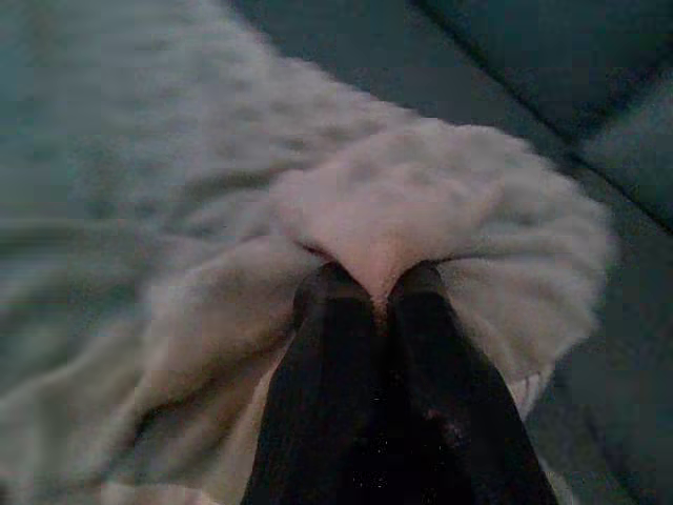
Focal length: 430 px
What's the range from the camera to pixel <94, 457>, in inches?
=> The camera is 3.2 inches from pixel <94, 457>.
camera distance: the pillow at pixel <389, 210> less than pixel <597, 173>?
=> yes
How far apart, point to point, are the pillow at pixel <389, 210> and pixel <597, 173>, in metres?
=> ~0.439 metres
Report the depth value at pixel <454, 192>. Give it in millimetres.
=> Its depth is about 121 millimetres.
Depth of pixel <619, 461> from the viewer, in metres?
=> Somewhere near 0.233 metres.
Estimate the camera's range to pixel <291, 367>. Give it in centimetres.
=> I'd say 6.5 centimetres.
